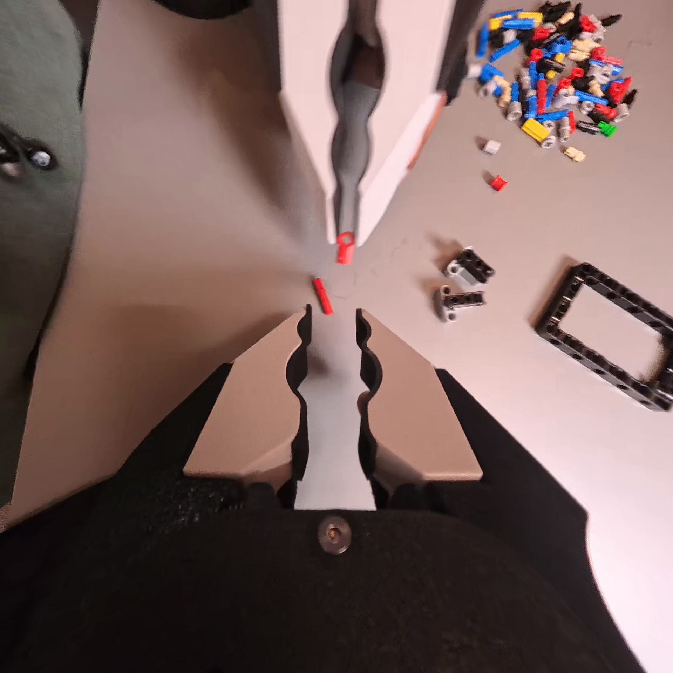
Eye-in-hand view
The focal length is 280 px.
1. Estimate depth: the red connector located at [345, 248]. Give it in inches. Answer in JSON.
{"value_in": 5.6}
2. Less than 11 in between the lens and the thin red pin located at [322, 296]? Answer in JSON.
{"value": true}
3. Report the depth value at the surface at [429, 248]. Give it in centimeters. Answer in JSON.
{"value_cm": 18.6}
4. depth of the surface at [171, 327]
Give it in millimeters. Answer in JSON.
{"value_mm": 172}
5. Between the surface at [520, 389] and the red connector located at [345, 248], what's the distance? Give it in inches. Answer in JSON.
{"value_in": 5.4}
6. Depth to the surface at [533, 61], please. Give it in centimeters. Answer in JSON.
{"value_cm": 20.2}
